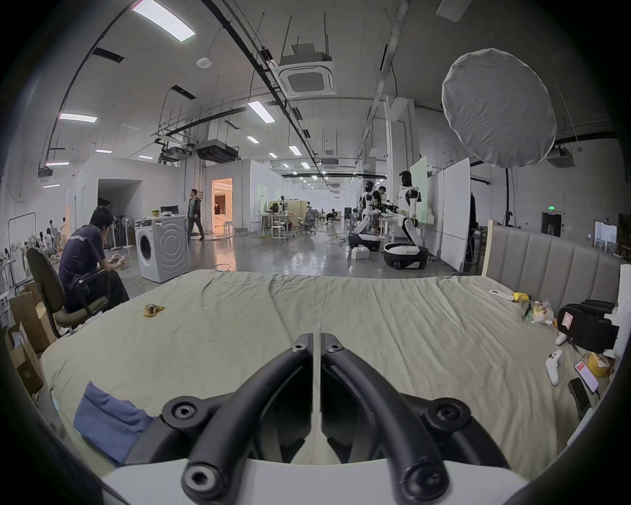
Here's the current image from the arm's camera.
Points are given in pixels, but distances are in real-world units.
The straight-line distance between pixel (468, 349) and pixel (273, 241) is 531.9 cm.
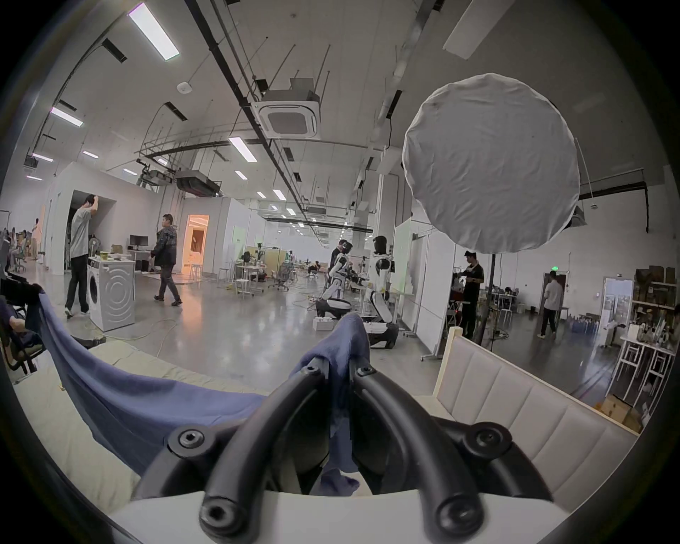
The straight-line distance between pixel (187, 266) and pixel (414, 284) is 730.4 cm.
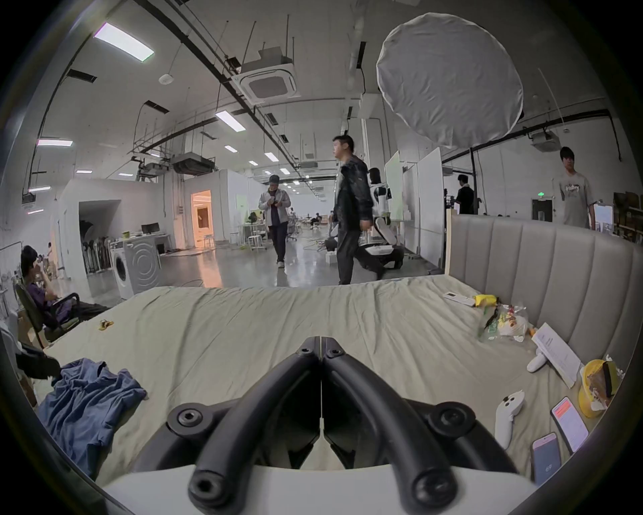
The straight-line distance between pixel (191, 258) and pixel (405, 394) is 621.1 cm.
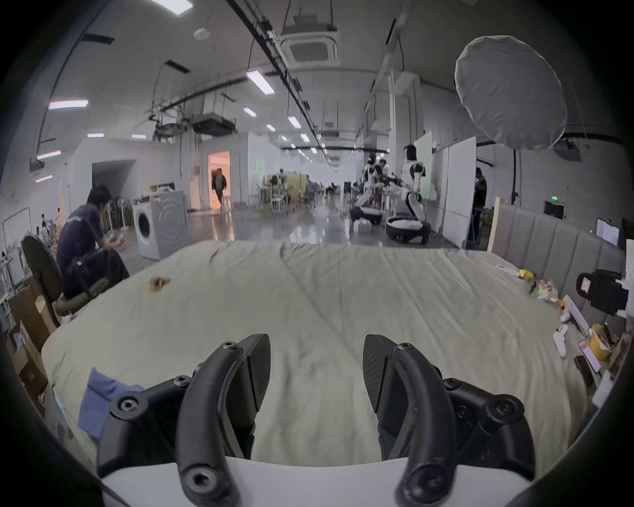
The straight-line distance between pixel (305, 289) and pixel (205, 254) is 58.1 cm.
